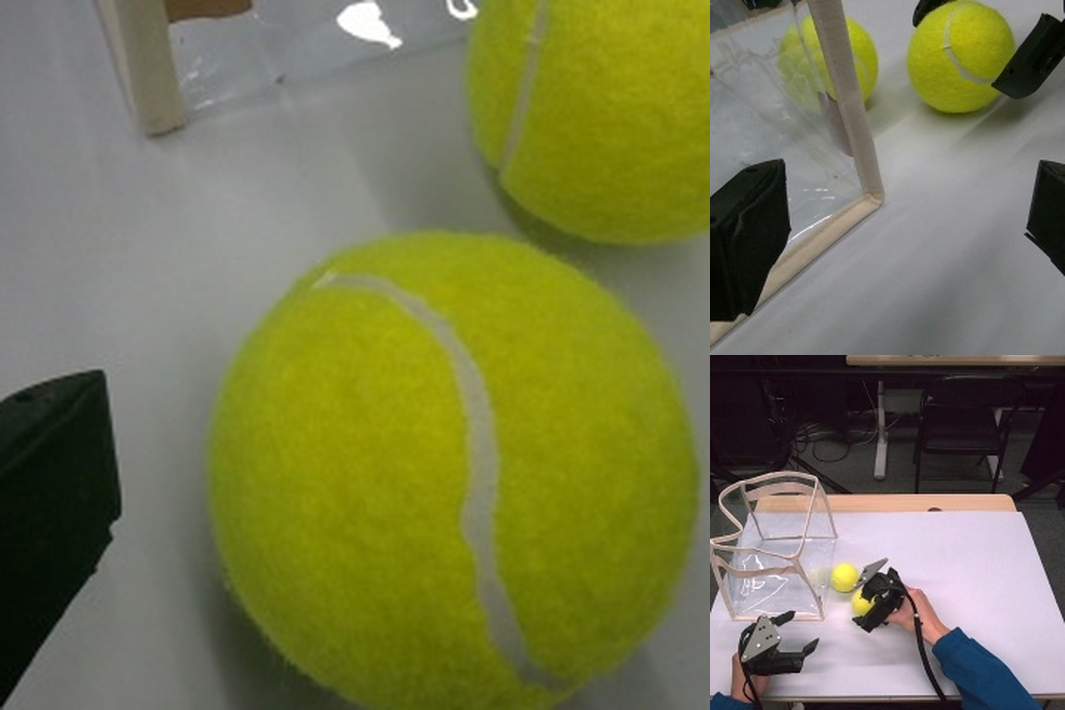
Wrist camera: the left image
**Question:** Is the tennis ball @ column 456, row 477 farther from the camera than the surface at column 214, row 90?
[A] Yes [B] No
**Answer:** B

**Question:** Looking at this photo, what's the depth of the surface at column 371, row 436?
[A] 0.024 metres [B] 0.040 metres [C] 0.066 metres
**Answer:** C

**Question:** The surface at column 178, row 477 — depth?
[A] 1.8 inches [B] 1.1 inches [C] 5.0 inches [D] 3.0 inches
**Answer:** C

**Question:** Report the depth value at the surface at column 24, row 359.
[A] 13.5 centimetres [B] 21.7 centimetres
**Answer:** A

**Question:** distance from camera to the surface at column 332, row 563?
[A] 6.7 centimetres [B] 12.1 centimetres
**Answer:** A

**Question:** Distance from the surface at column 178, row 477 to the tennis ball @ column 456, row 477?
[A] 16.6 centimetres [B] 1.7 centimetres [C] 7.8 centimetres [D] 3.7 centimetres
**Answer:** C

